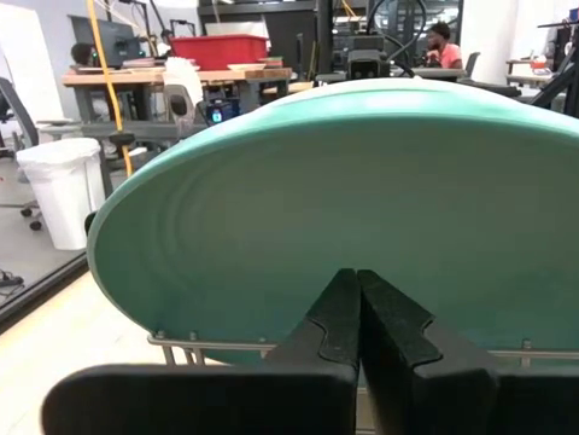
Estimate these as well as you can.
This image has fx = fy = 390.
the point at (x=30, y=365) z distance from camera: 38 cm
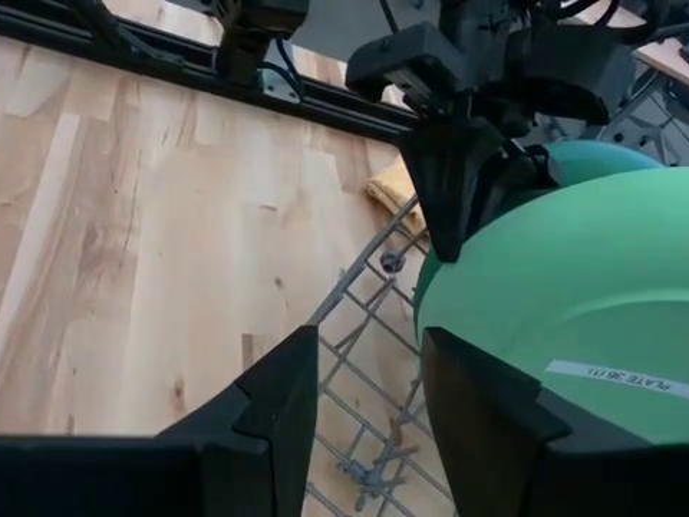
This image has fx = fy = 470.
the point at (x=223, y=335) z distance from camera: 39 cm
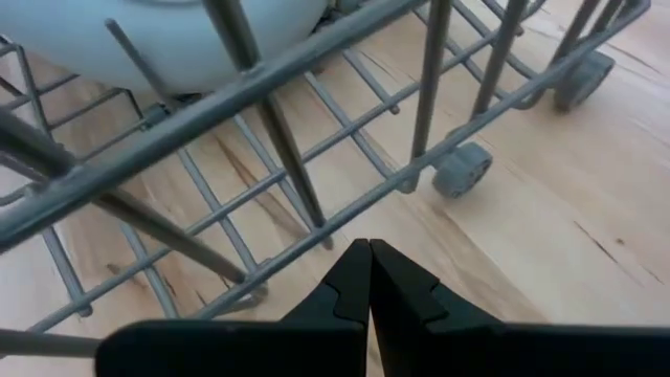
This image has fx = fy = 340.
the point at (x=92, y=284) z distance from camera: 17 cm
